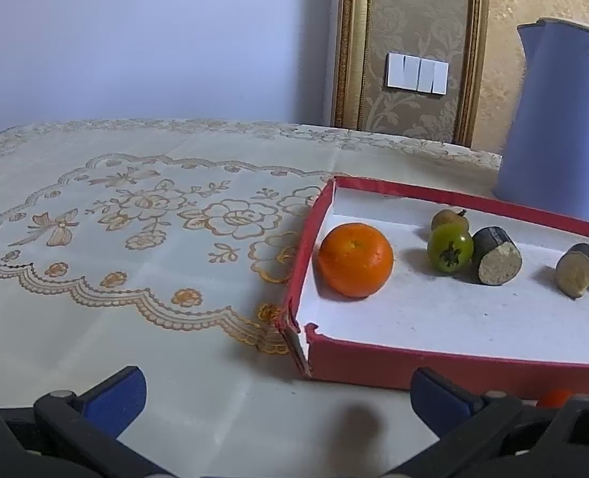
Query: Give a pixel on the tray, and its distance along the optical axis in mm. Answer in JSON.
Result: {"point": [507, 374], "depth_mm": 154}
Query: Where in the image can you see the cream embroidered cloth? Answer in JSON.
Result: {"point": [76, 231]}
